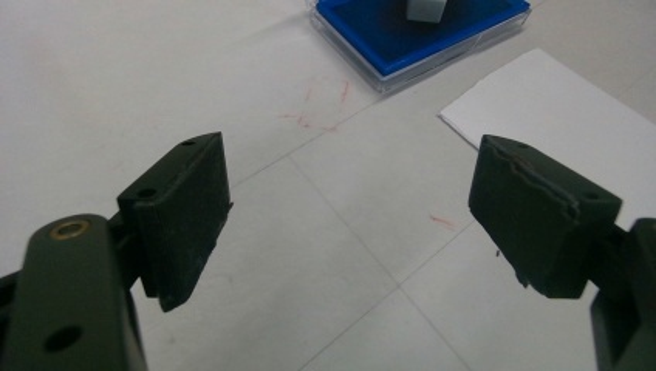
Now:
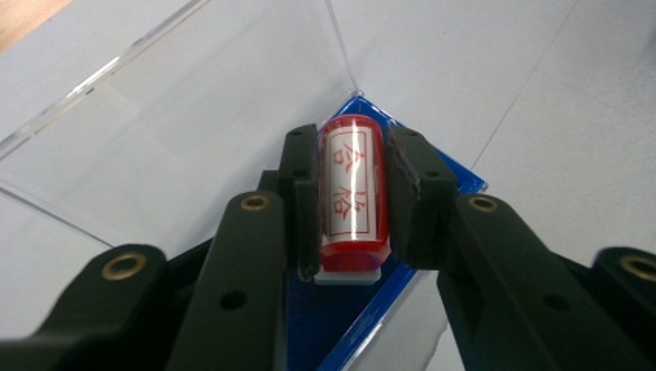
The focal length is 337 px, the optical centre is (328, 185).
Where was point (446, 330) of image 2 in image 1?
[483, 79]
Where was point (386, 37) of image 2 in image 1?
out of view
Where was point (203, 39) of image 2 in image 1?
out of view
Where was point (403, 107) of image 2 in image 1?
out of view
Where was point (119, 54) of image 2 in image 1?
out of view
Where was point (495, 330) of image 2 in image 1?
on the gripper
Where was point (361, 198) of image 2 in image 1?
out of view
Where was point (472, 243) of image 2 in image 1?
on the gripper
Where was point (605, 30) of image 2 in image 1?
out of view
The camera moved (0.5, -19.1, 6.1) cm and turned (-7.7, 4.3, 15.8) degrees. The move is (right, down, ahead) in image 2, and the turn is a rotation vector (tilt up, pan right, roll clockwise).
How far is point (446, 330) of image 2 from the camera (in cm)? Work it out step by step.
Match in image 1: (483, 79)
Lens distortion: small
With the camera's turn undone = (483, 79) rotated by (7.7, -4.3, -15.8) degrees = (420, -6)
Parallax in y = -6 - 330 = -336 px
Pixels from centre = -6 - 185 = -191 px
Depth = (focal length · move down - pixels from centre · move ahead) / parallax = (337 · (-19.1) - (-191) · 6.1) / (-336) = (-6436.7 - (-1165.1)) / (-336) = -5271.6 / (-336) = 15.7 cm
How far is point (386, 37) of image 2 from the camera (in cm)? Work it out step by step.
Match in image 1: out of view, so can't triangulate
Depth ≈ 22.2 cm
